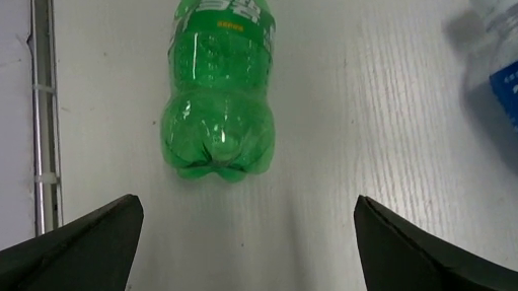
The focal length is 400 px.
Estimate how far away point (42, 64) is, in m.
0.273
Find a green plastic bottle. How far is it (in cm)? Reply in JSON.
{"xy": [217, 128], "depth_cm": 19.9}
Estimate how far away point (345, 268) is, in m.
0.242
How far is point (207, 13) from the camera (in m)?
0.203
